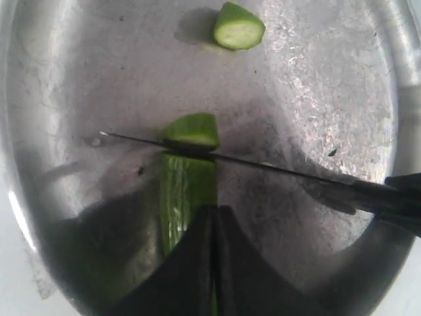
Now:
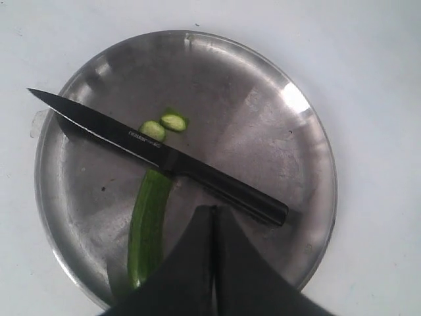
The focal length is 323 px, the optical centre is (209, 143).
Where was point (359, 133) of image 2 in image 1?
out of view
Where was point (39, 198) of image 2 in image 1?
out of view
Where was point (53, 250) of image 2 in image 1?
out of view
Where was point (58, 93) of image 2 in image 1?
out of view
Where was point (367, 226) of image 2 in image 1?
out of view
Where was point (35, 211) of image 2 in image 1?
out of view
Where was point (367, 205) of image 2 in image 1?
out of view
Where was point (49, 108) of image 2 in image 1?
out of view
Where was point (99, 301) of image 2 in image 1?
out of view
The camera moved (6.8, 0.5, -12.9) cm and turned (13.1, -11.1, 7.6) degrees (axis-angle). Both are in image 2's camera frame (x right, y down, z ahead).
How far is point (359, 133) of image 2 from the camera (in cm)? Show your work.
Same point in image 1: out of view, so can't triangulate
Depth ≈ 35.6 cm
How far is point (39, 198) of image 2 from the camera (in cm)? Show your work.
Same point in image 1: out of view, so can't triangulate
Depth ≈ 24.1 cm
